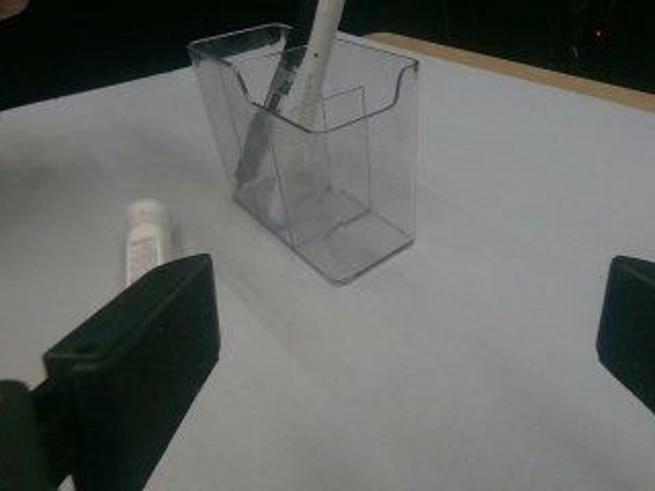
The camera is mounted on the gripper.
<question>Please compute the straight-line distance between point 148,424 and point 535,52. Measure in millimeters. Just the number.</question>
<answer>1907</answer>
<question>Quick sanity check: point 377,422 more than 110 millimeters out from the camera? Reply YES or NO.</question>
<answer>YES</answer>
<question>Point to the holder.</question>
<answer>355,154</answer>
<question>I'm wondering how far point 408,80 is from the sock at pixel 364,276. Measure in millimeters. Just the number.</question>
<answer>Not in frame</answer>
